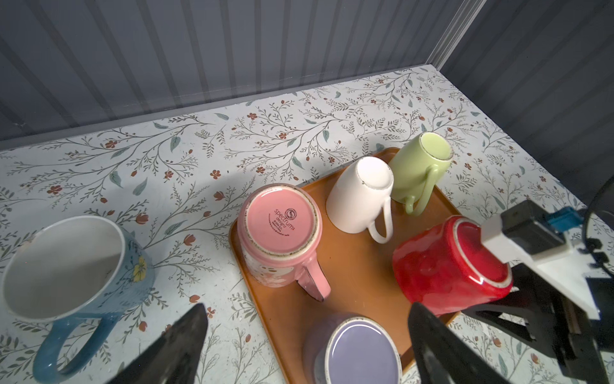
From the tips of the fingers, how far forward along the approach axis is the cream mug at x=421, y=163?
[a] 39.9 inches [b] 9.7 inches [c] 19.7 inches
[b] 9.7 inches

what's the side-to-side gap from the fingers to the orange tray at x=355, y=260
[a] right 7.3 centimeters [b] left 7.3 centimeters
[a] right 7.3 centimeters

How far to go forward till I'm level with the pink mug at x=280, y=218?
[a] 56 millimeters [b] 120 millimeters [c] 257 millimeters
[b] 120 millimeters

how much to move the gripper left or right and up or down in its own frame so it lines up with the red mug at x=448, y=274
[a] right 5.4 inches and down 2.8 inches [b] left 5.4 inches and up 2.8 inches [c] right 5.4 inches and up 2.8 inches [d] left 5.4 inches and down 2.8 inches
[a] right 5.4 inches and down 2.8 inches

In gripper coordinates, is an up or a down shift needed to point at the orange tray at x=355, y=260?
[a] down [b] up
[a] down

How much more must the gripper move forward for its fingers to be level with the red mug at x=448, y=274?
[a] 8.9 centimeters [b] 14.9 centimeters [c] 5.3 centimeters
[a] 8.9 centimeters

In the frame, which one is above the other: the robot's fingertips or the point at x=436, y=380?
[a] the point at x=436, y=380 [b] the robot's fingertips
[b] the robot's fingertips

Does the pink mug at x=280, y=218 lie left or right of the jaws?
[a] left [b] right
[a] left

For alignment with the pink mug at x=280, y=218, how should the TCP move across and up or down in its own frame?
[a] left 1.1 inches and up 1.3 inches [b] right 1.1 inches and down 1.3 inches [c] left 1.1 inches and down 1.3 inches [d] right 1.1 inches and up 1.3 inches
[c] left 1.1 inches and down 1.3 inches

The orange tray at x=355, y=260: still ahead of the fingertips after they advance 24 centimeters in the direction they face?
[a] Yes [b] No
[b] No

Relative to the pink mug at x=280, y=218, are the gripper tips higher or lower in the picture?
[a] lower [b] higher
[a] lower

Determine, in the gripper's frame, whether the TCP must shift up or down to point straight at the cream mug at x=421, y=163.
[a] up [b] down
[b] down

